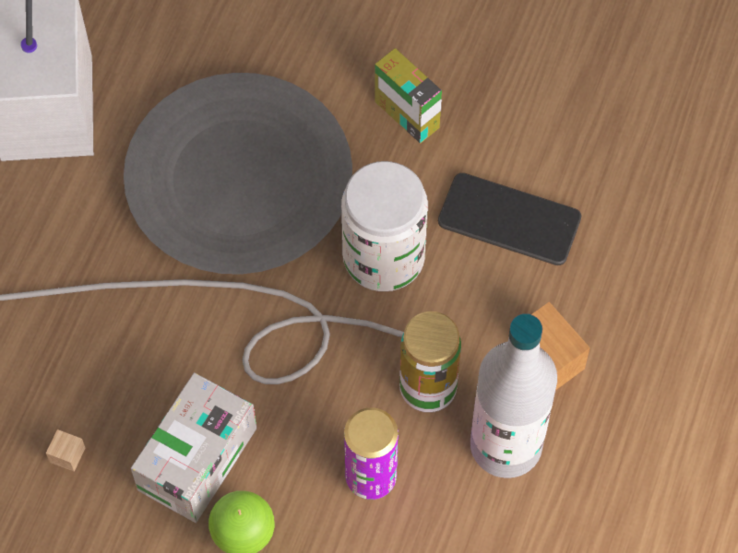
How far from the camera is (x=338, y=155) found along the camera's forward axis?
2245 mm

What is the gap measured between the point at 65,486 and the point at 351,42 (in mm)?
618

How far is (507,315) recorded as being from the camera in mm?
2178

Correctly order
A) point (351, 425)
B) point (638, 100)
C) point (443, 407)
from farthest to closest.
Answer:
point (638, 100) → point (443, 407) → point (351, 425)

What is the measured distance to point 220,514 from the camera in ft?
6.636

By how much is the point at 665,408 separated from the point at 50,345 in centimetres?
66.2

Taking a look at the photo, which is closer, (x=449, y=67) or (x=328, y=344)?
(x=328, y=344)

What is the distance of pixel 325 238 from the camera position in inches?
87.35

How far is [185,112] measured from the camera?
2.273 m

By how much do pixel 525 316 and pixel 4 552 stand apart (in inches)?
24.18

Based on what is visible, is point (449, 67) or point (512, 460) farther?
point (449, 67)

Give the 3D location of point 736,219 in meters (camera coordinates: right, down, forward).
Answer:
(0.408, -0.063, 2.228)

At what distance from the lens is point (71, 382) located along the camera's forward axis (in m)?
2.146

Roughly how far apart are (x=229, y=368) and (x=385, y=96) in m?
0.360

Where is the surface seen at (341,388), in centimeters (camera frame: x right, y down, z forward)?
(-2.9, 12.0, 214.2)

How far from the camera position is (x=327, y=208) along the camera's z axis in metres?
2.217

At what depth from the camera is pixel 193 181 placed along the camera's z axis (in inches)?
88.38
